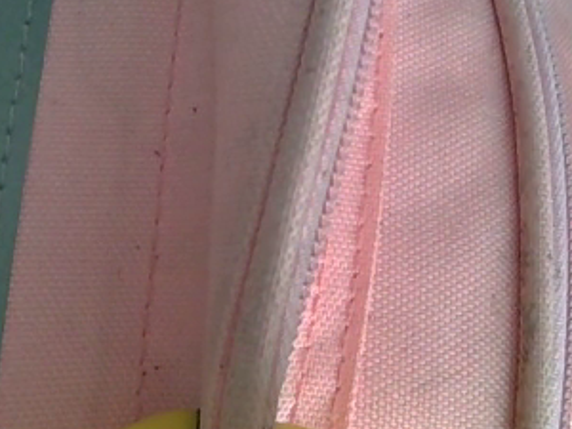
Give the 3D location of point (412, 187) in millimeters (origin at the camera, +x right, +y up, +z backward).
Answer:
(18, 4, -109)

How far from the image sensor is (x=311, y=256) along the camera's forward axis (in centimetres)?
8.3

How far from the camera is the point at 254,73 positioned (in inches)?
3.54

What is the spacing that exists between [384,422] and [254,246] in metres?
0.036

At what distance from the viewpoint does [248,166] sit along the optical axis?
0.086 metres

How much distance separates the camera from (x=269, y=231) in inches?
3.19

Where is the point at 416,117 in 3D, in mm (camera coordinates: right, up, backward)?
(19, 14, -110)

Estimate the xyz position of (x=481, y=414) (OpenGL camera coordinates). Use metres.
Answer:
(0.027, -0.028, -0.107)

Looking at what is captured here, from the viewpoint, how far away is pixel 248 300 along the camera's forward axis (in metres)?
0.080

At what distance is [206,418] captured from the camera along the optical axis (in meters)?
0.079

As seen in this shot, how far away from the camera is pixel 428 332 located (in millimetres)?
107

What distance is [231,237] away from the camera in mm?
85

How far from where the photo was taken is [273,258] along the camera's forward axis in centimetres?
8.0
